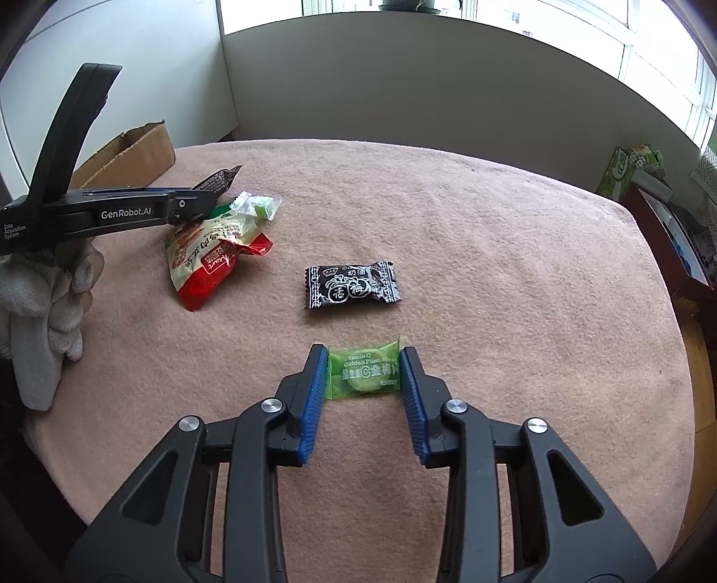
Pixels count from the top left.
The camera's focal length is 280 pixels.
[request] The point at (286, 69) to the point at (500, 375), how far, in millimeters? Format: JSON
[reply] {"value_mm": 772}
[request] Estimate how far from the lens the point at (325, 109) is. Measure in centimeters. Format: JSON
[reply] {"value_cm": 61.6}
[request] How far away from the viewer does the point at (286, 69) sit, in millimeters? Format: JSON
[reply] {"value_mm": 535}
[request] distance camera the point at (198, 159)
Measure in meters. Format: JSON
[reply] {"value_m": 0.276}
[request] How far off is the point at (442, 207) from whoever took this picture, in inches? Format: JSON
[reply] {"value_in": 7.8}
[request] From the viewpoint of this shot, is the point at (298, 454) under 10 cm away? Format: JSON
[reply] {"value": true}
